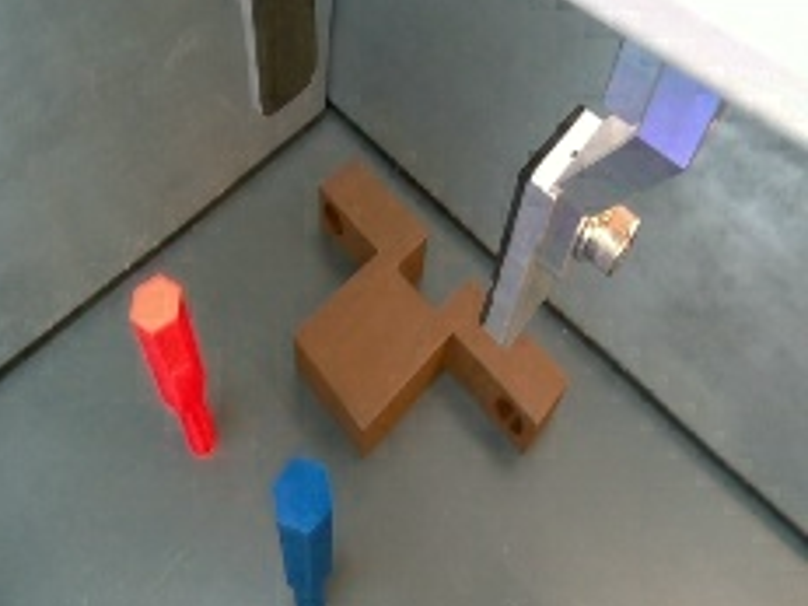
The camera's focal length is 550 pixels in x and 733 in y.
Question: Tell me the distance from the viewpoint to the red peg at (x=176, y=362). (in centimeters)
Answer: 24.6 centimeters

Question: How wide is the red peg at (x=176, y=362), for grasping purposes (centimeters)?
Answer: 2.3 centimeters

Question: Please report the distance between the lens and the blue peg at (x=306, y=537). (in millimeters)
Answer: 190 millimeters

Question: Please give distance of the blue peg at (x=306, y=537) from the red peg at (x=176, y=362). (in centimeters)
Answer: 9.4 centimeters

